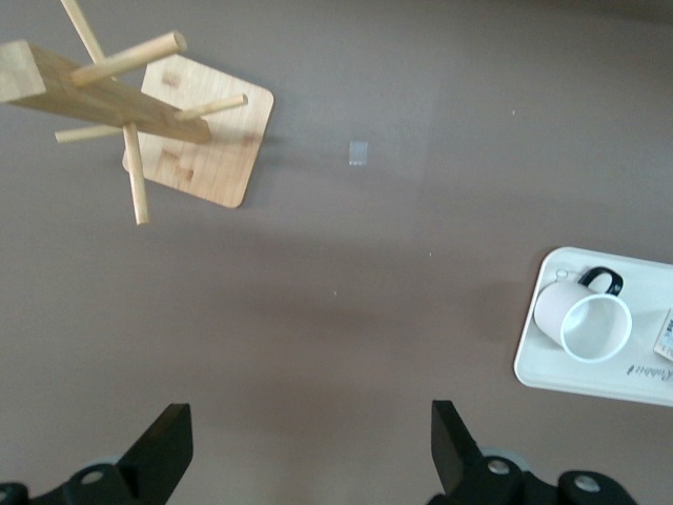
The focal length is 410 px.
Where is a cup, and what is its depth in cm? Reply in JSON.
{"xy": [587, 321], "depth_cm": 61.2}
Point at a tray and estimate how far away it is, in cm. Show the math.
Location: (636, 376)
Endpoints: (592, 394), (612, 255)
Size in pixels = √((612 − 592)² + (394 − 255)²) = 140 px
Actual size ≈ 22.3 cm
Depth = focal length × actual size / size in pixels = 410 × 22.3 / 140 = 65.3 cm
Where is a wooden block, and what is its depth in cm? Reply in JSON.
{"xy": [211, 170], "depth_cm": 53.9}
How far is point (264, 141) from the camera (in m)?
0.54
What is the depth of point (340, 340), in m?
0.60
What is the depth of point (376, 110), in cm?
53.8
